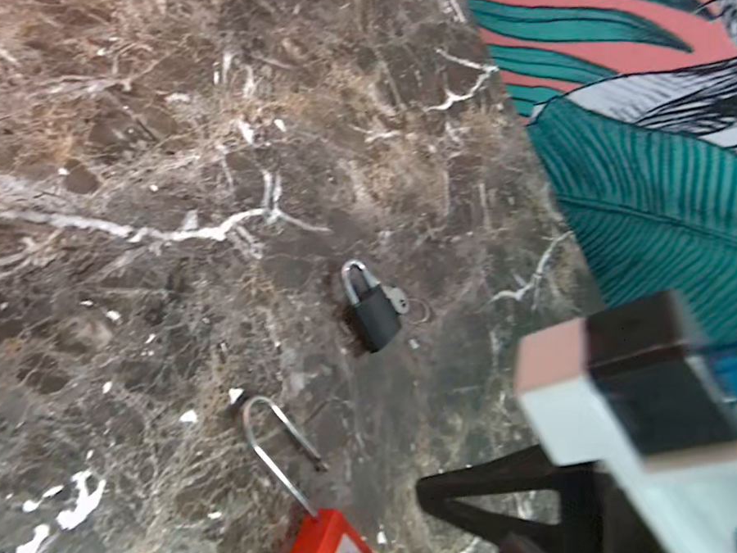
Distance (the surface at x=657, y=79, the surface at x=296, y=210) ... 473 millimeters
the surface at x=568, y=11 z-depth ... 665 millimeters
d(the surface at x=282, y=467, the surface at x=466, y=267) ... 238 millimeters
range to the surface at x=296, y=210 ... 329 millimeters
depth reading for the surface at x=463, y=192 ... 492 millimeters
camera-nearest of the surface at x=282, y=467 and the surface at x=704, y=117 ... the surface at x=282, y=467
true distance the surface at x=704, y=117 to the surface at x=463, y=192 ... 287 millimeters
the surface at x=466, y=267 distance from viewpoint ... 457 millimeters
